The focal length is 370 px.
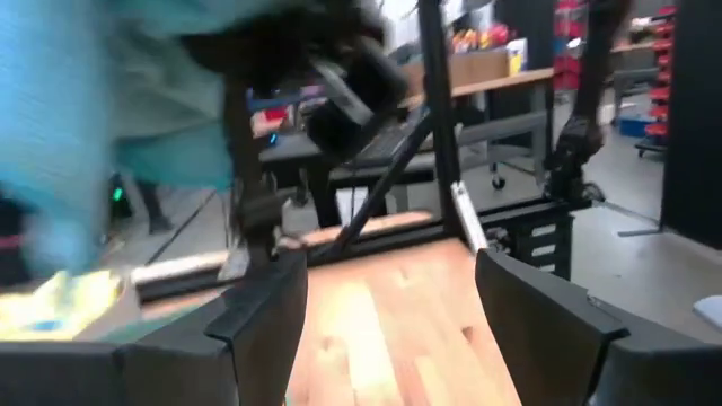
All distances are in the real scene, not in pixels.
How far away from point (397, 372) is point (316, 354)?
110 millimetres

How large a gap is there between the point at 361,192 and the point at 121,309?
70.1 cm

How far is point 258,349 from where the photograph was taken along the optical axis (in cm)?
6.9

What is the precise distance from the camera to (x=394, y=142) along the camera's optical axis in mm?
1232

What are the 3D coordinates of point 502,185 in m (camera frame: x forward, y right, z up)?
(3.413, 1.296, 0.201)

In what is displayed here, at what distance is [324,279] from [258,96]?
48.4cm

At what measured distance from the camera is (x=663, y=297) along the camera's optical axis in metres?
1.759

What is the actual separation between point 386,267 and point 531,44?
130.65 inches

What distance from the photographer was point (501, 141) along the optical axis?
3.401 metres

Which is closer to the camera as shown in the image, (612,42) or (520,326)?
(520,326)

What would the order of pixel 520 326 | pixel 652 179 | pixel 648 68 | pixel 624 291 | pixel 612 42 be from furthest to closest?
pixel 648 68
pixel 652 179
pixel 624 291
pixel 612 42
pixel 520 326

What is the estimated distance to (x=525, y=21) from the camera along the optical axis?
321.0 cm

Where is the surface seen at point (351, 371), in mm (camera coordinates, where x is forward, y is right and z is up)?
(422, -15, -191)

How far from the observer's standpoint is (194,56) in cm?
17.1

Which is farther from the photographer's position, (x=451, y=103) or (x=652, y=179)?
(x=652, y=179)

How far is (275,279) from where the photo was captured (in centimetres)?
8.1

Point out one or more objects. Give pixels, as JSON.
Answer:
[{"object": "blue towel", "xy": [102, 124]}]

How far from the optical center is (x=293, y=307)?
0.291ft
